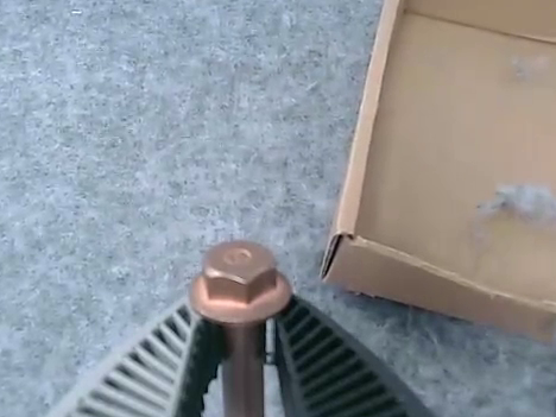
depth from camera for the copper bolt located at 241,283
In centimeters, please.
10.5 cm
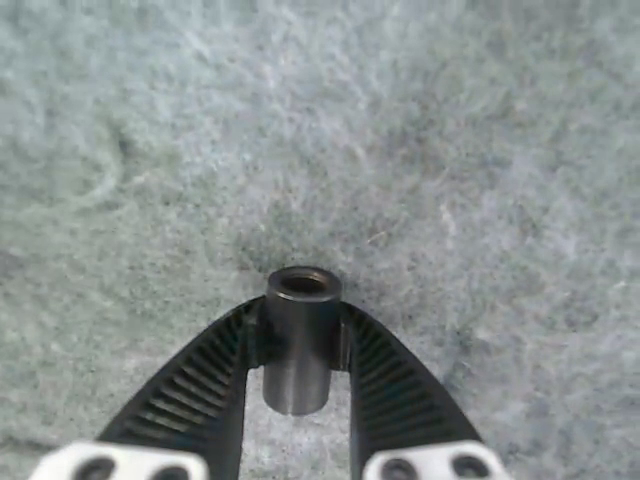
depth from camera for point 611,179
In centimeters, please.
10.9 cm
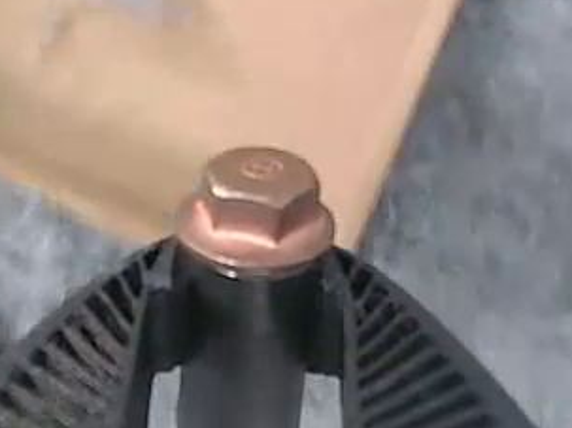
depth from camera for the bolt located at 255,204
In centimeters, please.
11.0 cm
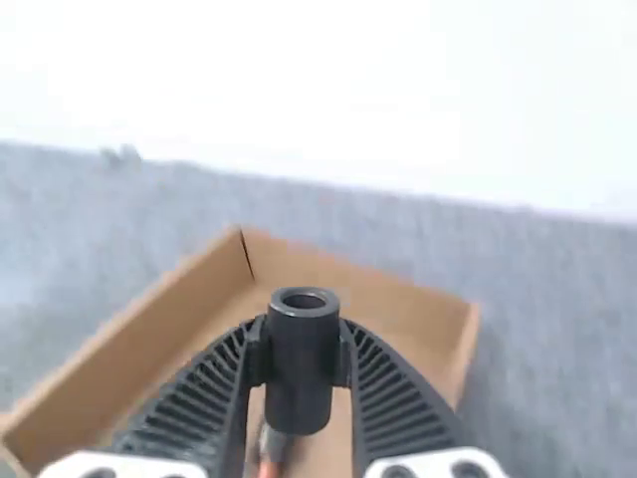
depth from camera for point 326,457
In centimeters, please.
19.8 cm
